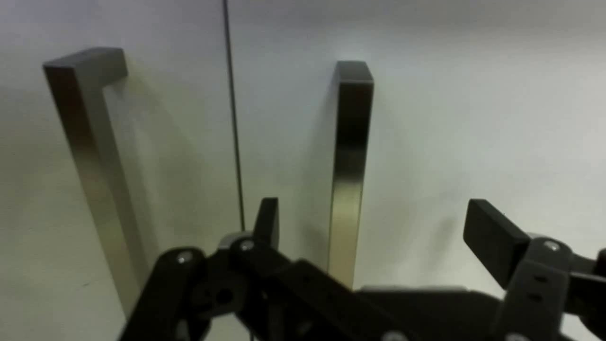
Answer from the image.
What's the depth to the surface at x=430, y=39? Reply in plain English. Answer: Somewhere near 13.8 cm.
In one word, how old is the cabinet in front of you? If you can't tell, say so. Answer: Unknown
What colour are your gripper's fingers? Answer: Black
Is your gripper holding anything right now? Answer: No, my gripper is open and isn't holding anything.
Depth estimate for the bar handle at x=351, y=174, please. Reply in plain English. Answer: Its depth is about 14.0 cm.
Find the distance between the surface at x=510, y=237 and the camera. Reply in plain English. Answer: It's 12.6 cm away.
